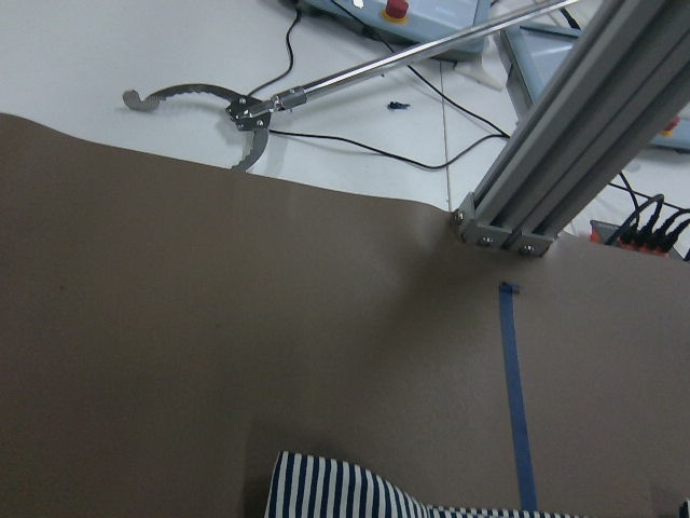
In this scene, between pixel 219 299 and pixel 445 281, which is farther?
pixel 445 281

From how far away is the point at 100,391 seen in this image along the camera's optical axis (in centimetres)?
25.9

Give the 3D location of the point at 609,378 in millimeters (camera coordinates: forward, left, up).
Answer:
(334, -176, -77)

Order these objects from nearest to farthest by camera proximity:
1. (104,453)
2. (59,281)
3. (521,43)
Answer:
(104,453) < (59,281) < (521,43)

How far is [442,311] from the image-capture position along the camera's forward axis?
33.3 centimetres

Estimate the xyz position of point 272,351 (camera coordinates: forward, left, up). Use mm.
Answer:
(291, 42, -52)

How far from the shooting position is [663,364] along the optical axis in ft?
1.15

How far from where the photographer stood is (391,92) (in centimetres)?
62.3

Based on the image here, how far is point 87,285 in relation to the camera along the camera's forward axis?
28.8cm

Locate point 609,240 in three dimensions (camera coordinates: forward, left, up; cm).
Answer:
(51.0, -26.9, 2.2)

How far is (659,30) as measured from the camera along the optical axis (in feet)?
0.76

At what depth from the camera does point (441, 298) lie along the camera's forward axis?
1.107ft

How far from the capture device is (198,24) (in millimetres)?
607

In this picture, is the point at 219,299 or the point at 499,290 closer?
the point at 219,299

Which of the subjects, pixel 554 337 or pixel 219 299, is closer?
pixel 219 299

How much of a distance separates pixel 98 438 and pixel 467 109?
555mm

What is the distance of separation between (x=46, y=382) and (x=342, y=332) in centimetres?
16.0

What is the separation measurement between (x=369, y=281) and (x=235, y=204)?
10.5cm

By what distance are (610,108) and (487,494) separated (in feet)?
0.71

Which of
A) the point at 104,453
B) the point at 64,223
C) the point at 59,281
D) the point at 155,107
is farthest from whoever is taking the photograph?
the point at 155,107

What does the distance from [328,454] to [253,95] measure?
42.1 cm

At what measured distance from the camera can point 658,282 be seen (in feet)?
1.29

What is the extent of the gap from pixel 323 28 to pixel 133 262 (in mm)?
483
